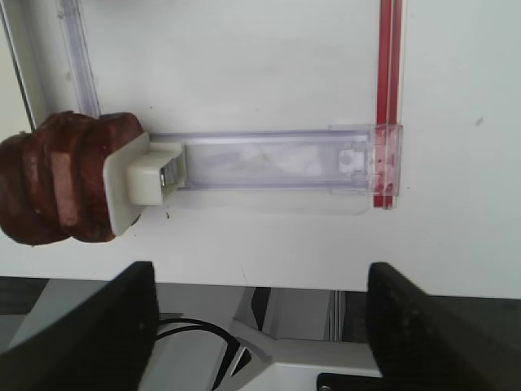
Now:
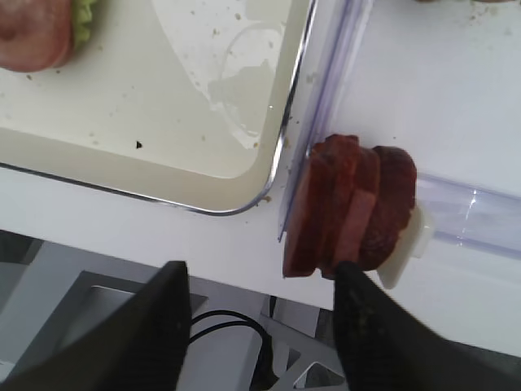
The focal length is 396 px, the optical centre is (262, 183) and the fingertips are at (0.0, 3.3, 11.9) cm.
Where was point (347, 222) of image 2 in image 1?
[56, 184]
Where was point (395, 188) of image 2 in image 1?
[96, 144]
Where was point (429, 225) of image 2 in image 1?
[155, 170]
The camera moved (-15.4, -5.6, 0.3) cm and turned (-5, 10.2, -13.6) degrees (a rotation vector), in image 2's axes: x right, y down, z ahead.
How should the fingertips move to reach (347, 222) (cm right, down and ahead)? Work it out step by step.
Same point in image 1: (56, 184)
Lens distortion: small
With the camera's turn undone = (56, 184) rotated by (5, -10.2, 13.6) degrees = (-35, 84)
Parallax in x = -35 - 347 = -382 px
Pixels from centre = -35 - 262 = -297 px
Depth = (focal length × move right - pixels from centre × move ahead) / parallax = (396 × (-15.4) - (-297) × 0.3) / (-382) = (-6098.4 - (-89.1)) / (-382) = -6009.3 / (-382) = 15.7 cm
Right of the camera = (x - centre x) × depth / focal length = (347 - 262) × 15.7 / 396 = 3.4 cm
Down from the camera = (y - centre y) × depth / focal length = (222 - 183) × 15.7 / 396 = 1.5 cm
Offset = (right, down, depth) - fingertips = (3.4, 1.5, 15.7) - (0.0, 3.3, 11.9) = (3.4, -1.8, 3.8) cm
Would the fingertips close on that exact spot? no
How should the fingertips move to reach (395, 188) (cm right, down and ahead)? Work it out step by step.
Same point in image 1: (96, 144)
Lens distortion: small
With the camera's turn undone = (96, 144) rotated by (5, -10.2, 13.6) degrees = (23, 52)
Parallax in x = 23 - 395 = -372 px
Pixels from centre = 23 - 262 = -239 px
Depth = (focal length × move right - pixels from centre × move ahead) / parallax = (396 × (-15.4) - (-239) × 0.3) / (-372) = (-6098.4 - (-71.7)) / (-372) = -6026.7 / (-372) = 16.2 cm
Right of the camera = (x - centre x) × depth / focal length = (395 - 262) × 16.2 / 396 = 5.4 cm
Down from the camera = (y - centre y) × depth / focal length = (188 - 183) × 16.2 / 396 = 0.2 cm
Offset = (right, down, depth) - fingertips = (5.4, 0.2, 16.2) - (0.0, 3.3, 11.9) = (5.4, -3.1, 4.3) cm
Would the fingertips close on that exact spot? no
